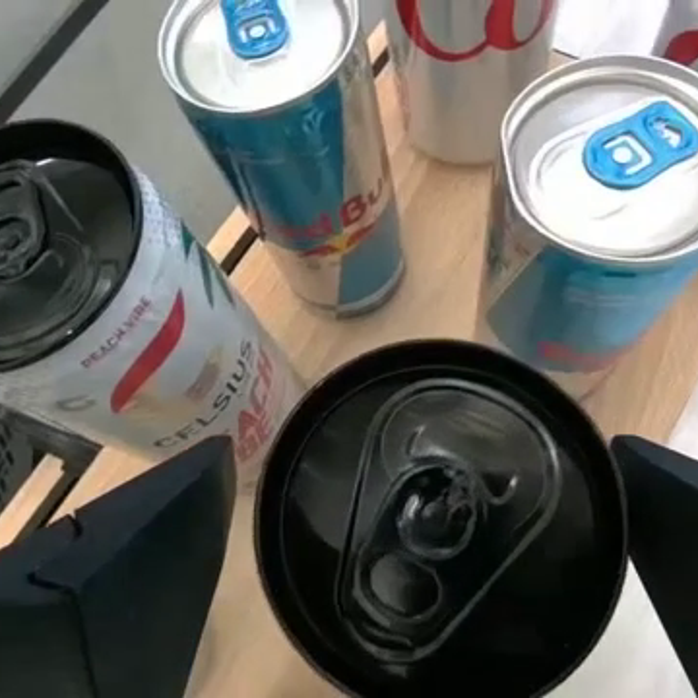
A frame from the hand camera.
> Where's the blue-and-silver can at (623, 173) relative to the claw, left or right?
right
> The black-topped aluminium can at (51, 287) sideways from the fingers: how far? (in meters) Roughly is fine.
left 0.07
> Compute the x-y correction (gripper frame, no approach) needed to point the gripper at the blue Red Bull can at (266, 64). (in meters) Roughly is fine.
left 0.03, then up 0.07
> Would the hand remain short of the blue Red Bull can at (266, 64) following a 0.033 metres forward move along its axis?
yes
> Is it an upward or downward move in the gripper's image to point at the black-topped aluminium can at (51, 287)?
up
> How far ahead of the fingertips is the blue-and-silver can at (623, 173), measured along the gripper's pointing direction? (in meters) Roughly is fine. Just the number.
0.04
